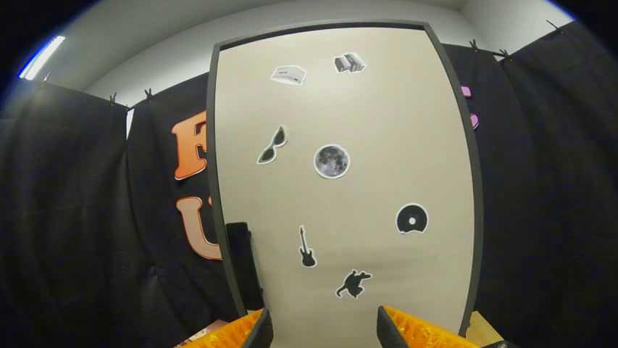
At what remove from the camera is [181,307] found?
2.780 feet

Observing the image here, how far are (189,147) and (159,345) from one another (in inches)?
43.31

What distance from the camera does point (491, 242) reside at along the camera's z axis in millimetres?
737

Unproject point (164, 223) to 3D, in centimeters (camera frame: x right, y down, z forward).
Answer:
(-67.2, 22.7, 92.5)

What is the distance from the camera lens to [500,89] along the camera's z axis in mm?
792

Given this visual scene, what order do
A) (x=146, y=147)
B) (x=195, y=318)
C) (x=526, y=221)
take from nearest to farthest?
1. (x=526, y=221)
2. (x=195, y=318)
3. (x=146, y=147)

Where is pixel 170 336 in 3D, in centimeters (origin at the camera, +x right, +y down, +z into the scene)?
(-70.6, 83.8, 73.1)

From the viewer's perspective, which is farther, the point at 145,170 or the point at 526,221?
the point at 145,170

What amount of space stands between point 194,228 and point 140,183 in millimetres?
410

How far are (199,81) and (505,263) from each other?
175.4cm

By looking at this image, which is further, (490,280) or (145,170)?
(145,170)

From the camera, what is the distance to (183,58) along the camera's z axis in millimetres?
1153

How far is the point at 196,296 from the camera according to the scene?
0.861 metres

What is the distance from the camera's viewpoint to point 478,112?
2.675ft

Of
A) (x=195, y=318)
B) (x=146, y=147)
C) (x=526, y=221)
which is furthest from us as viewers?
(x=146, y=147)

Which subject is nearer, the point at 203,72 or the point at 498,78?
the point at 498,78

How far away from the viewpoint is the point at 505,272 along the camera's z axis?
69.2 centimetres

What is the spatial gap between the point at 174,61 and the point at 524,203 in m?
2.066

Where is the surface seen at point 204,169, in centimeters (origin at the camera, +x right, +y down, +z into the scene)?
(-43.7, -3.7, 93.5)

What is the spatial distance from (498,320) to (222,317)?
135.9 centimetres

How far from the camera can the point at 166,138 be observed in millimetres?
1002

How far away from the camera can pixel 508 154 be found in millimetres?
763

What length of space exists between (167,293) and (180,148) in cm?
78.7
